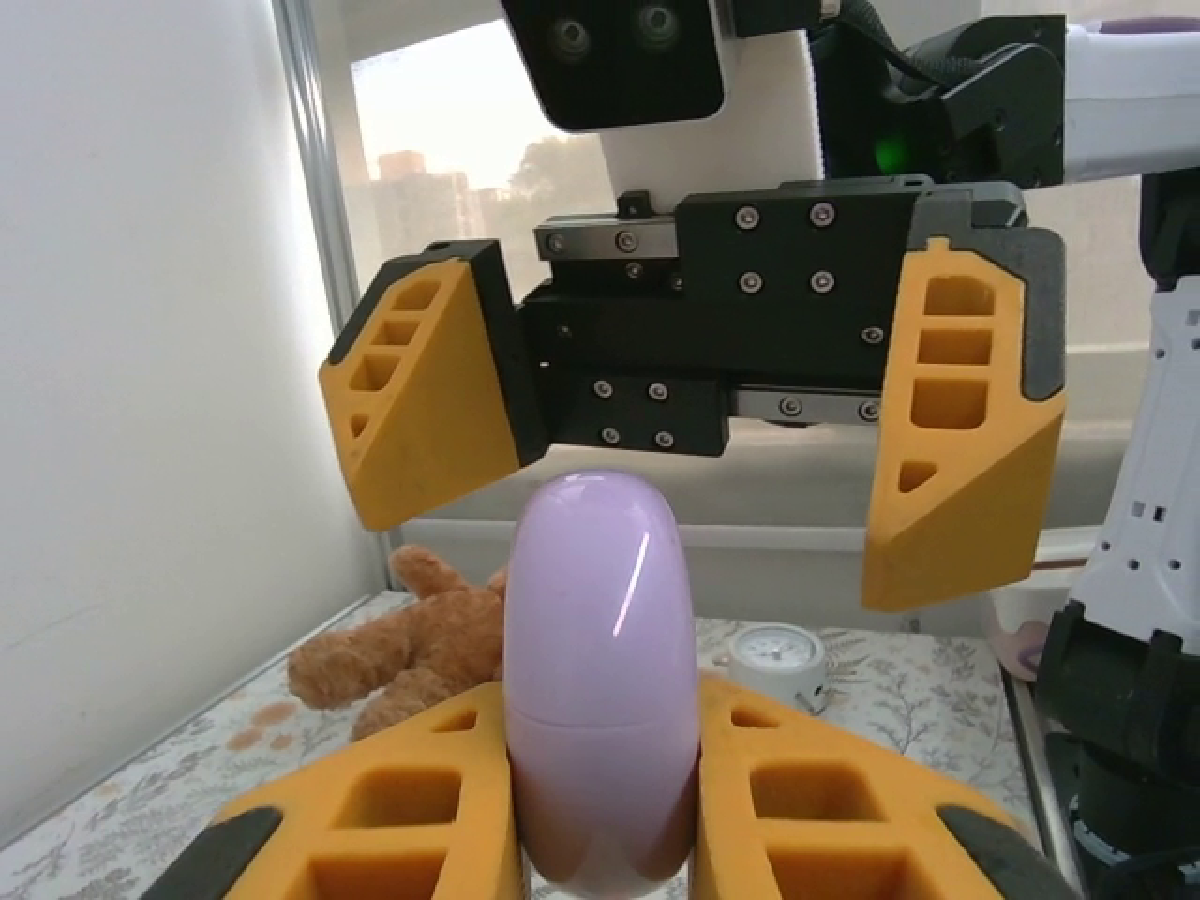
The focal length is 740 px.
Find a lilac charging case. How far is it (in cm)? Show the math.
Pixel: (602, 674)
Endpoints: (505, 685), (698, 685)
Apparent size = 698 − 505 = 193 px
True size ≈ 1.9 cm
Depth = focal length × true size ÷ apparent size = 740 × 1.9 ÷ 193 = 7.3 cm
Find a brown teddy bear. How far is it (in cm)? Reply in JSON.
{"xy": [435, 647], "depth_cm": 65.3}
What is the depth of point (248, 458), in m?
0.84
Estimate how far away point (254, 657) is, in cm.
84.4
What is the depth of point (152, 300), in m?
0.73
